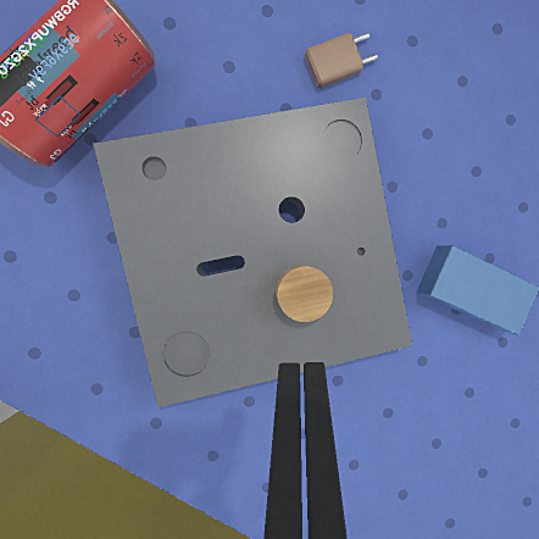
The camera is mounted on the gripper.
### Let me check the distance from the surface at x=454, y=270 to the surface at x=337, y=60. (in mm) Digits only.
204

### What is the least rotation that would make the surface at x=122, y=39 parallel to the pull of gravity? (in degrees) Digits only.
47

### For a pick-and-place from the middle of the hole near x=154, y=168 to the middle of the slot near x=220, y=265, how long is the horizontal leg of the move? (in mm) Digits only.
90

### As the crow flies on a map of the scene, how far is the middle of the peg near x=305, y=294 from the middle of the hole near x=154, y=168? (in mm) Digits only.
149

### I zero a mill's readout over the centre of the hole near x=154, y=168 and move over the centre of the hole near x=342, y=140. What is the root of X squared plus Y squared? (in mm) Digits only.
149

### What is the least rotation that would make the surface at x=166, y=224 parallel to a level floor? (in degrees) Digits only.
0

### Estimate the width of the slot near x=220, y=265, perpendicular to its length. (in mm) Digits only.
11

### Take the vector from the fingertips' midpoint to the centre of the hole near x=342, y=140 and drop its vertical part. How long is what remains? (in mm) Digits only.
140

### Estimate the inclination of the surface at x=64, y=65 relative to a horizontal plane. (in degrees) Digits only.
22

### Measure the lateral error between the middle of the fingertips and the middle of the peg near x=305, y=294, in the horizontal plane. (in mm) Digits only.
23

